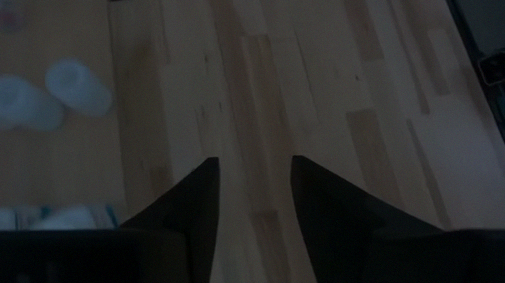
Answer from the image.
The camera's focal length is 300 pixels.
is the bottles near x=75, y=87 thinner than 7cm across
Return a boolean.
True
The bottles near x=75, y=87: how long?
Approximately 6cm
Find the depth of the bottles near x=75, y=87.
Approximately 24cm
